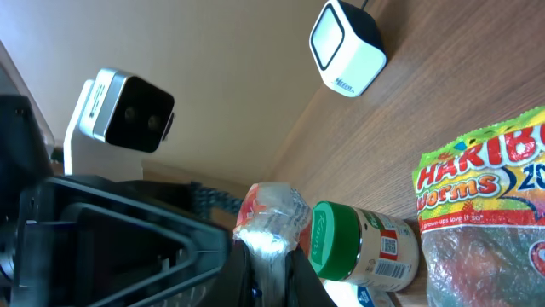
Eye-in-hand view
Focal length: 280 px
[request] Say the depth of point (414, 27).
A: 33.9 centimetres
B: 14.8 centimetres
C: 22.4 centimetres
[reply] A
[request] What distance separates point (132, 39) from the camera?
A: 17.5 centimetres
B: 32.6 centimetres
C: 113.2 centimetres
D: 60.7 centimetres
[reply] D
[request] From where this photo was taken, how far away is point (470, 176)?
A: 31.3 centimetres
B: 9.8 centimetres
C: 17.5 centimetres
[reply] C
